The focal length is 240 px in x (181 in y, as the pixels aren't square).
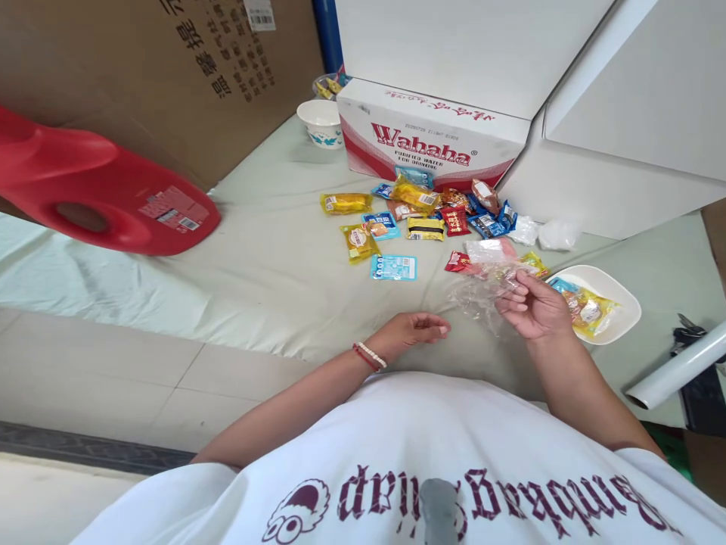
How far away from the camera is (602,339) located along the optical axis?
356mm

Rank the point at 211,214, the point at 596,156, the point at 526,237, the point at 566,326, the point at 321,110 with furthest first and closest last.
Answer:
1. the point at 321,110
2. the point at 211,214
3. the point at 526,237
4. the point at 596,156
5. the point at 566,326

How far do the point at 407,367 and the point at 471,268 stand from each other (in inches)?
10.44

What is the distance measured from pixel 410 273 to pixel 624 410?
0.389 m

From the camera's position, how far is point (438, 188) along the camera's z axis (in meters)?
0.526

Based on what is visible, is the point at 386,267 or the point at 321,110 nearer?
the point at 386,267

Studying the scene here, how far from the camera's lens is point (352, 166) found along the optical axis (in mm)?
584

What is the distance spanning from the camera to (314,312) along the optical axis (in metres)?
0.452

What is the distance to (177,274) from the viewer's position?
50.9 centimetres

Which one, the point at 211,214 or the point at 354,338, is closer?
the point at 354,338

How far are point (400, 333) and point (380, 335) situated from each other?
1.11 inches

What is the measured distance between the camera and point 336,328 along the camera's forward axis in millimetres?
436

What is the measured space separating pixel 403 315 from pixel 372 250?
0.187m

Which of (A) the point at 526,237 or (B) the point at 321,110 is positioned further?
(B) the point at 321,110

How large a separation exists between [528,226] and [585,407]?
1.432ft

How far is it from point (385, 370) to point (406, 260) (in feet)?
0.868

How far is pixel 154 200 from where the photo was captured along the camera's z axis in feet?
1.379

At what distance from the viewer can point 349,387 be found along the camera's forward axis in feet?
1.083

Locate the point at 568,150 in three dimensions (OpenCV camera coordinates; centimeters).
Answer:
(31.4, -25.1, 31.0)

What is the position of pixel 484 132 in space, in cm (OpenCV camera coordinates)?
(20.2, -31.1, 36.6)

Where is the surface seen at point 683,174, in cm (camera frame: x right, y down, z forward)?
(50.9, -20.9, 28.0)

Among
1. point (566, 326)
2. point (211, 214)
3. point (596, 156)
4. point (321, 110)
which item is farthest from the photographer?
point (321, 110)

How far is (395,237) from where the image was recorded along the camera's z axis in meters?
0.507
